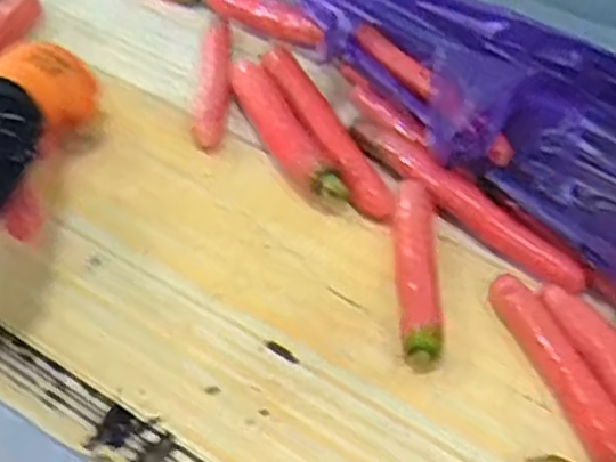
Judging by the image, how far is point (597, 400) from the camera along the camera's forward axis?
2.059ft

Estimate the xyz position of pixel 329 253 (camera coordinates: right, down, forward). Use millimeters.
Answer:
(20, 22, 755)

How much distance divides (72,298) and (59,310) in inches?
0.70

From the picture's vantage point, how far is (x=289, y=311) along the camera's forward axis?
694 millimetres

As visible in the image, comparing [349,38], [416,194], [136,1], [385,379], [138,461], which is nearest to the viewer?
[138,461]

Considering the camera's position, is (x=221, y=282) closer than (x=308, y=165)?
Yes

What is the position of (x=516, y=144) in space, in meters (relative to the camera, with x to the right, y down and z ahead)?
(0.213, -0.089, 0.824)

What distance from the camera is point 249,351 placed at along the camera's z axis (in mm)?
657

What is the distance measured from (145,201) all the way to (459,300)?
317 mm

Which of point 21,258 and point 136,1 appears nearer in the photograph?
point 21,258

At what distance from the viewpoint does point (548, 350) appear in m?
0.667

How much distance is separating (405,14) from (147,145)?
336 mm

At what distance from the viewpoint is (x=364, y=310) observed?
0.707 m

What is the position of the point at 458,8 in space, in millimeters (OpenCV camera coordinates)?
(168, -250, 905)

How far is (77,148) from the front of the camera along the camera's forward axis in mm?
832

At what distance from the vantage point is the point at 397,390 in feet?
2.095

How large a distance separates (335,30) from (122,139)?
0.273 metres

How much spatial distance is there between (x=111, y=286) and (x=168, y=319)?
65mm

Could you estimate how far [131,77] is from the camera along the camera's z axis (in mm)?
945

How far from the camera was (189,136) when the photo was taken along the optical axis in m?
0.861

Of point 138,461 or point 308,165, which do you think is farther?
point 308,165

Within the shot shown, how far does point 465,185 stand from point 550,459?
291 mm

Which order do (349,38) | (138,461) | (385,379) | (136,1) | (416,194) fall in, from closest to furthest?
(138,461)
(385,379)
(416,194)
(349,38)
(136,1)
